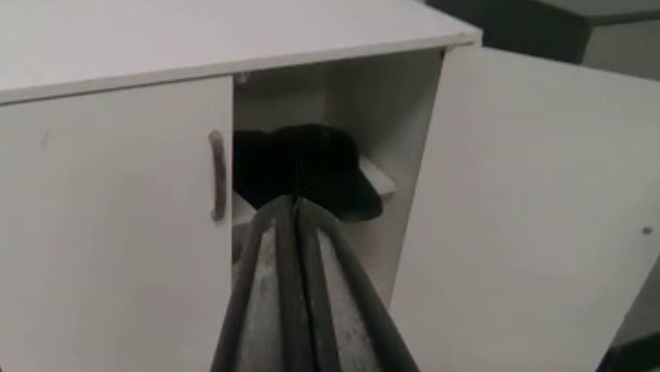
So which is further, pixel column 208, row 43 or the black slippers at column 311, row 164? My answer is the black slippers at column 311, row 164.
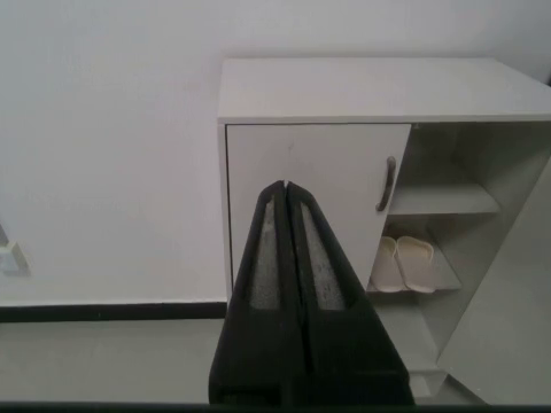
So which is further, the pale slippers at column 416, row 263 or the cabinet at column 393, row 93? My answer is the pale slippers.
